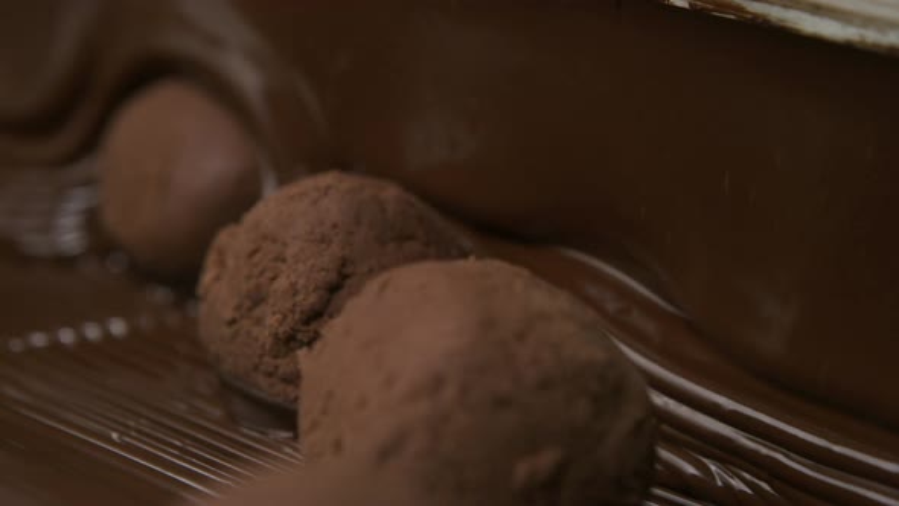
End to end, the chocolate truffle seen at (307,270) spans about 1.0 inches.
